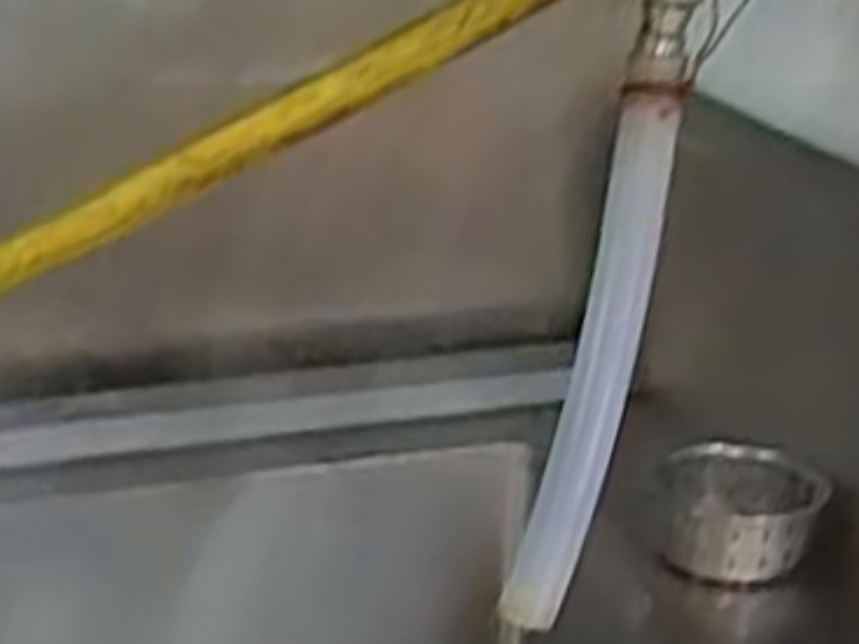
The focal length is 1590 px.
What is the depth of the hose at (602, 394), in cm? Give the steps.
Edges: (662, 94), (531, 631)
Real size ≈ 18.7 cm
Apparent size = √((662 - 531)² + (631 - 94)²) = 553 px
Depth = focal length · real size / apparent size = 1590 · 18.7 / 553 = 53.8 cm
